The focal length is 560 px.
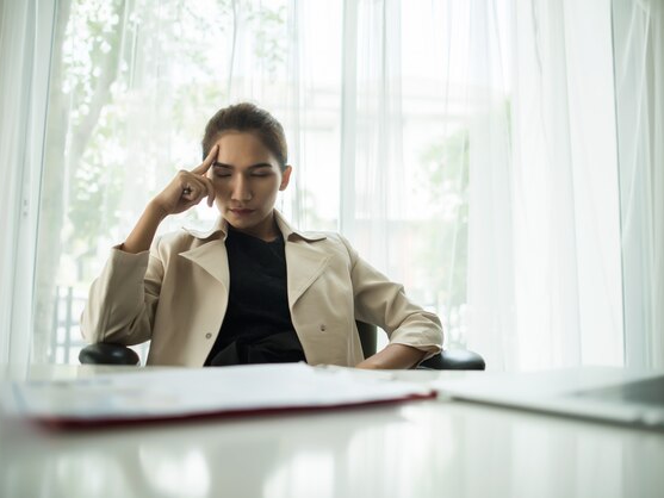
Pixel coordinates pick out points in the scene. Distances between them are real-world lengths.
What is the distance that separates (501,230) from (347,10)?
3.83 feet

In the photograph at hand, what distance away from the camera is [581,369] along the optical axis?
716mm

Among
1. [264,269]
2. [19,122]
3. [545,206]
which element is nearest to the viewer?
[264,269]

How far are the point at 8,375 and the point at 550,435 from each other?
24.0 inches

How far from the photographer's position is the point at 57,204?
216 centimetres

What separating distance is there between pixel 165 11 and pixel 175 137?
0.51 m

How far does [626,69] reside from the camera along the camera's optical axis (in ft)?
9.09

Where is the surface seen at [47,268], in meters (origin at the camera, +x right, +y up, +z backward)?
(-1.07, -0.07, -2.13)

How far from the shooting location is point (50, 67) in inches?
88.3

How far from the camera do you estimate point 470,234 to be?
2.44 meters

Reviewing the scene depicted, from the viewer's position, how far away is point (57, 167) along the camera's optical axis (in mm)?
2170

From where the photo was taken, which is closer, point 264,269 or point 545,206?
point 264,269

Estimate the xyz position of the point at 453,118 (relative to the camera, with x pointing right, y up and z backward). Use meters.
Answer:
(0.55, 0.59, -2.51)

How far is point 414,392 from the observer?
530mm

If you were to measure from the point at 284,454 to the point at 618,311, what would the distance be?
2.70m

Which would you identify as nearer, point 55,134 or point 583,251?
point 55,134

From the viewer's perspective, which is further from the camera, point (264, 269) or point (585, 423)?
point (264, 269)

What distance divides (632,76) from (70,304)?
280 cm

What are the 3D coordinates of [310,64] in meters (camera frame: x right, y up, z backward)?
(-0.09, 0.77, -2.35)

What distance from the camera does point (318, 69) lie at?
2.38m

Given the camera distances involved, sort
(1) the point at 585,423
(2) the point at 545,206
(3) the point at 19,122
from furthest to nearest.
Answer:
(2) the point at 545,206
(3) the point at 19,122
(1) the point at 585,423

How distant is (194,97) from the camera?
223cm

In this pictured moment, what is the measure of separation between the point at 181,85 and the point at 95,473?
2.12 meters
